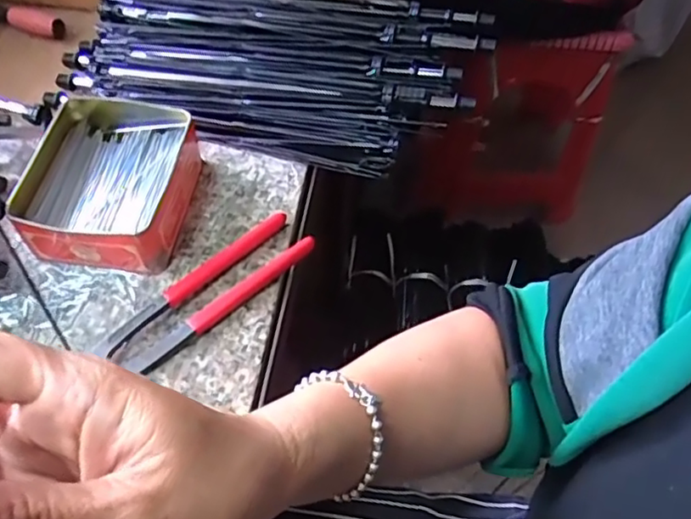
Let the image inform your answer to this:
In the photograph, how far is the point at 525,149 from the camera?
1.690 meters

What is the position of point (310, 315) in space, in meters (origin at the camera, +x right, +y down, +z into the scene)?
(-0.065, 0.104, 1.131)

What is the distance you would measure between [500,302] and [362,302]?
2.611 feet

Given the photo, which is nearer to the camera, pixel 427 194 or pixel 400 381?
pixel 400 381

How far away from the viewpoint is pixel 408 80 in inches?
19.36

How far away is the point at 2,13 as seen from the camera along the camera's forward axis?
636mm

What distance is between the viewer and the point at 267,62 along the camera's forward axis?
515 millimetres

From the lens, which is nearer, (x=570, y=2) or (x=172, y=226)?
(x=172, y=226)

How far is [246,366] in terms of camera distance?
15.94 inches

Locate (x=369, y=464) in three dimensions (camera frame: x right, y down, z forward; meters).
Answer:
(0.011, 0.090, 0.265)

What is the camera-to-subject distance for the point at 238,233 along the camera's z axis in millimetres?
466

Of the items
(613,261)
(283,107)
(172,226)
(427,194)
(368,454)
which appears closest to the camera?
(368,454)

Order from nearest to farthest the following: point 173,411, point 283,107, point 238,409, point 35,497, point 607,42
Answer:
1. point 35,497
2. point 173,411
3. point 238,409
4. point 283,107
5. point 607,42

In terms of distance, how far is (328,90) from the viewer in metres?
0.499

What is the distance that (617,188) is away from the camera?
2.019 m

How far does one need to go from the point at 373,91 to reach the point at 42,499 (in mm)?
389

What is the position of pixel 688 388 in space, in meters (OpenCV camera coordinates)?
(0.143, 0.054, 0.249)

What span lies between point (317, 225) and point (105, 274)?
0.657 meters

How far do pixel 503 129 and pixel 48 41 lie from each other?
1177mm

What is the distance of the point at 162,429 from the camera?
187 mm

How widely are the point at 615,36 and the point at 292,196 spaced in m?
0.861

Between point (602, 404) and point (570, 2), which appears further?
point (570, 2)

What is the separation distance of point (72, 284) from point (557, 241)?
6.046 ft
